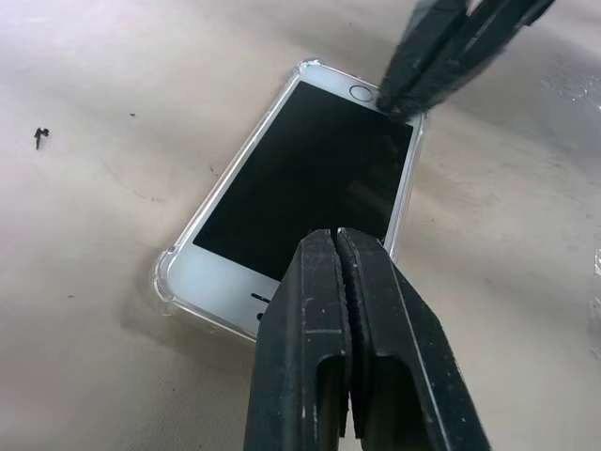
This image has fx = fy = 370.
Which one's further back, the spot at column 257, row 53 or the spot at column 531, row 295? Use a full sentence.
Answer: As for the spot at column 257, row 53 and the spot at column 531, row 295, the farther away is the spot at column 257, row 53.
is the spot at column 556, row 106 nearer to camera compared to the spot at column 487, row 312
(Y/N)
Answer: N
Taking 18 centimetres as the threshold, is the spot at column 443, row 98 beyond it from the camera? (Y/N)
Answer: N
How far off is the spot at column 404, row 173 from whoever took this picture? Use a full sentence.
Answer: The spot at column 404, row 173 appears at a camera distance of 13.2 centimetres.
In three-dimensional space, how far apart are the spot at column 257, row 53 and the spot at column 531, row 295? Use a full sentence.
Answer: Taking depth into account, the spot at column 257, row 53 and the spot at column 531, row 295 are 14.0 centimetres apart.
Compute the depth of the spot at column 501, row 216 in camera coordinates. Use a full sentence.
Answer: The photo places the spot at column 501, row 216 at a depth of 13.7 centimetres.
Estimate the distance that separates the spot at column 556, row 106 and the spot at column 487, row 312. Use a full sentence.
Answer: The spot at column 556, row 106 and the spot at column 487, row 312 sit about 13.4 centimetres from each other.
